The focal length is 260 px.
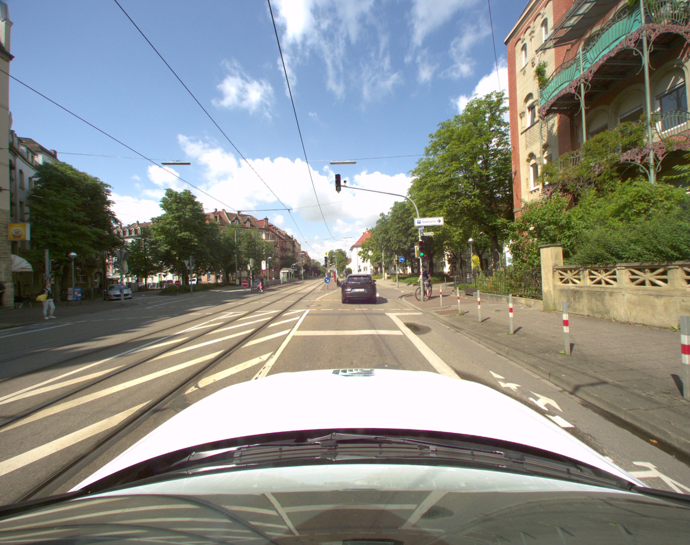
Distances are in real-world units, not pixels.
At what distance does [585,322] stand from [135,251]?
201ft

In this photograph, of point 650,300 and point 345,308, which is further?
point 345,308

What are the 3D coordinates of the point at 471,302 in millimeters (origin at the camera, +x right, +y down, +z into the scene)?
(5211, 1339, 11047)

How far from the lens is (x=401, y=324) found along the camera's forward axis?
7.79 metres

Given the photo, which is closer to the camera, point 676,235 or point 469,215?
point 676,235

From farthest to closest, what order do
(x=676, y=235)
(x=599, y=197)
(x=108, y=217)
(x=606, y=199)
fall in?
1. (x=108, y=217)
2. (x=599, y=197)
3. (x=606, y=199)
4. (x=676, y=235)

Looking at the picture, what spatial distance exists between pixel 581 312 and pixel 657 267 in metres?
2.05

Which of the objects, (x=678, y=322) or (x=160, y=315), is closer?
(x=678, y=322)

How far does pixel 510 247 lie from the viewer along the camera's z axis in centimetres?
1013

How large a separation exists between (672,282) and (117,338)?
12.9 m

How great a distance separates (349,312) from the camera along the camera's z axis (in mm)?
10013

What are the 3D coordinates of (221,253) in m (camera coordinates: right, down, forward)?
(-19.89, -2.67, 39.95)

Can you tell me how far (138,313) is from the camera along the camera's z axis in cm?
1315

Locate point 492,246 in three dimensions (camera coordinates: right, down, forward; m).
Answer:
(12.30, -2.12, 22.30)

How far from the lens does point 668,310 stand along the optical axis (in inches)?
206

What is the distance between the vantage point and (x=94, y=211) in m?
32.1

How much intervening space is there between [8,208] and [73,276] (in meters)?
29.4

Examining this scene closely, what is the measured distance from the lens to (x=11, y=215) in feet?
51.1

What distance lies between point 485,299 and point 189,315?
42.0ft

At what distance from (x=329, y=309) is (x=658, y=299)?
9.17m

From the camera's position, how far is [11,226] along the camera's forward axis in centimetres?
1541

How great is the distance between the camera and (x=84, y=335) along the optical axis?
774 centimetres

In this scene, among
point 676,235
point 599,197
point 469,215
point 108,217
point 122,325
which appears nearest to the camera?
point 676,235
